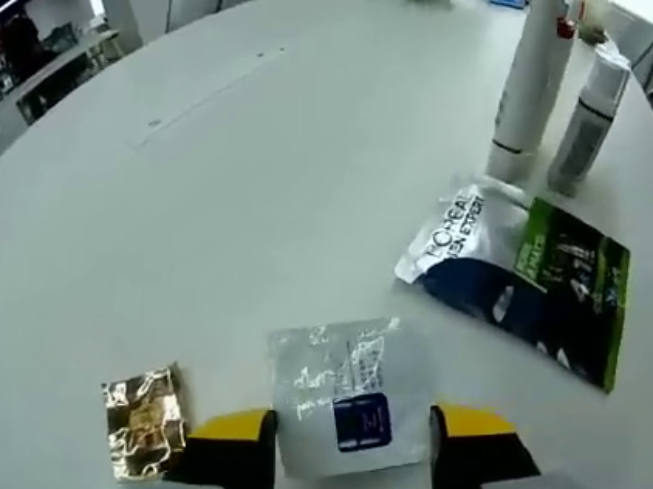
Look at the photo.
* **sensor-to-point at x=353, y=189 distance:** 24 cm.
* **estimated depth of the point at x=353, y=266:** 20 cm.
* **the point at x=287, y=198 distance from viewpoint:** 24 cm.
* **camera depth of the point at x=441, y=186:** 23 cm.
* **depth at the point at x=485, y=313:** 16 cm.
